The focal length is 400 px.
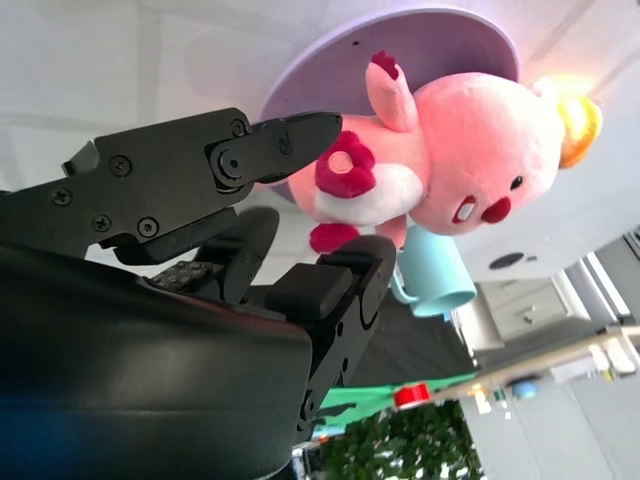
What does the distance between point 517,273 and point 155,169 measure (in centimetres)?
78.1

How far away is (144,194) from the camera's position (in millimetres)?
78

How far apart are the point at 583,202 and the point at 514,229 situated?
0.097m

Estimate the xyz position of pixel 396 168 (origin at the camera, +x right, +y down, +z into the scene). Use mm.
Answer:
(40, -40, 215)

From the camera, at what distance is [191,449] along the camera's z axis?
0.209ft

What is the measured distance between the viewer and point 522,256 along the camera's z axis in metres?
0.665

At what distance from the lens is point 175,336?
61mm

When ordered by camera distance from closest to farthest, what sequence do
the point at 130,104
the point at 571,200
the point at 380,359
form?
the point at 130,104 → the point at 571,200 → the point at 380,359

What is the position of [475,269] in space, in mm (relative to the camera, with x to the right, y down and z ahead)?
(257, 45, 663)

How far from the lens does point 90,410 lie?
0.171 ft

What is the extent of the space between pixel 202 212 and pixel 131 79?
19.3cm

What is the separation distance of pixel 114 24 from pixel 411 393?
39.65 inches

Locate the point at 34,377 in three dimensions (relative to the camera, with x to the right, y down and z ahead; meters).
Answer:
(-0.036, 0.017, 0.049)

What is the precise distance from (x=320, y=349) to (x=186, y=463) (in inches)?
1.93

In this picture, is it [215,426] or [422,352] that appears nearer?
[215,426]

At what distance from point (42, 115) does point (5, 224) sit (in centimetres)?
23.4

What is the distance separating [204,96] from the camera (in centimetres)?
25.8

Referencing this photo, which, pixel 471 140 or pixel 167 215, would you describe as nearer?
pixel 167 215

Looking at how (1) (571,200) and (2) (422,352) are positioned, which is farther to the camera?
(2) (422,352)

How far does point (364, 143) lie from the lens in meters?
0.218

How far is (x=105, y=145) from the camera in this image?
0.234 feet

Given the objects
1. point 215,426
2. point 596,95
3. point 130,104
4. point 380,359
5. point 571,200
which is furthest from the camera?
point 380,359

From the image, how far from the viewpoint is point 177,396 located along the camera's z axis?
61 millimetres
